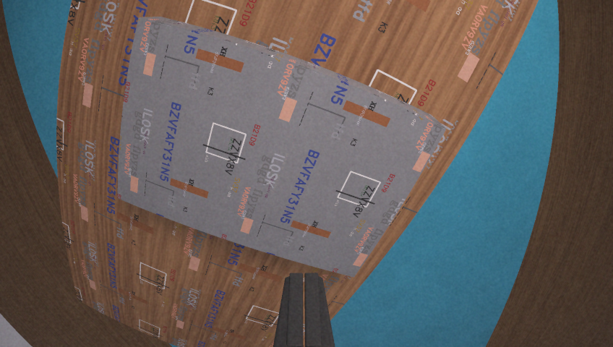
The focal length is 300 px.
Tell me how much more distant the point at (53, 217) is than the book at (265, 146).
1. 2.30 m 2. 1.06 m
2
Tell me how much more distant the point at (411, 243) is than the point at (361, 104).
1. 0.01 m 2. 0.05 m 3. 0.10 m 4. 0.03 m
3
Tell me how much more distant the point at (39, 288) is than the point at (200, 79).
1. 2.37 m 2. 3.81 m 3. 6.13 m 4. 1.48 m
4
